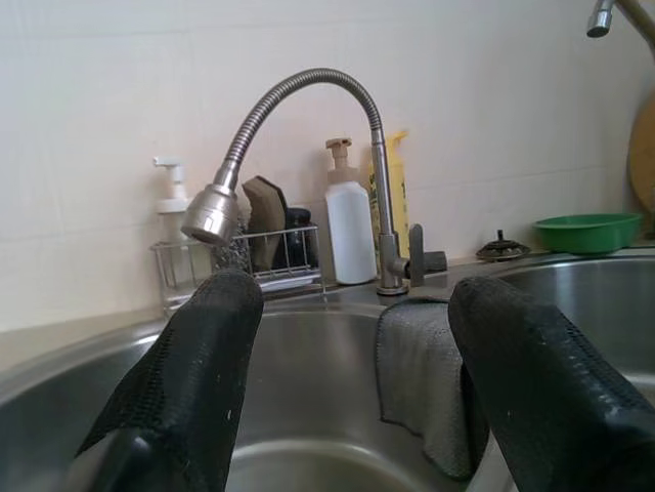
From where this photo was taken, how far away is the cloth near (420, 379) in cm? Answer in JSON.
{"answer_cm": 37}
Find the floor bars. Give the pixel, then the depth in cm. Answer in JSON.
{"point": null, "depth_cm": null}
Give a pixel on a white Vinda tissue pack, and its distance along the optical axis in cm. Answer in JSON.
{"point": null, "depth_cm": null}
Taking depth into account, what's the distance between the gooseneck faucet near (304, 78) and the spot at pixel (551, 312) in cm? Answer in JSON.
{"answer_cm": 40}
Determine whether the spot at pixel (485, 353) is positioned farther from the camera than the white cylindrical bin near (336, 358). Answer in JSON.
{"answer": null}
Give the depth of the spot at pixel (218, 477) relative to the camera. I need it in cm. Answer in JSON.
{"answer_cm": 6}
